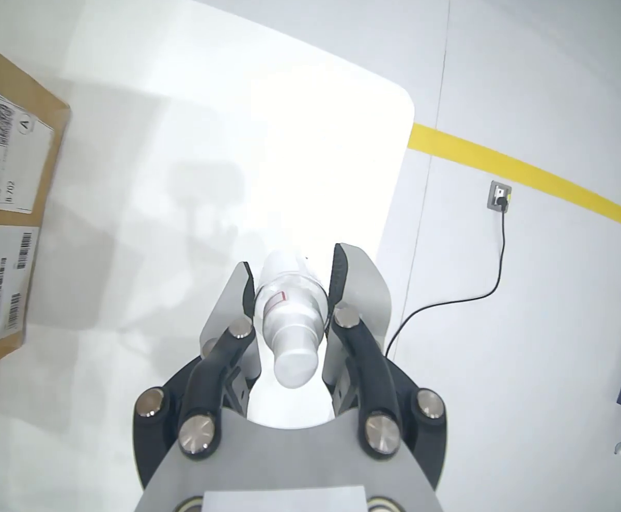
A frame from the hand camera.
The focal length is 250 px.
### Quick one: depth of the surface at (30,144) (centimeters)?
16.5

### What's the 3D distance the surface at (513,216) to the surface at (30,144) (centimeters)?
147.6

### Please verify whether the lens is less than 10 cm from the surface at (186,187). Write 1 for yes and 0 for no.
0

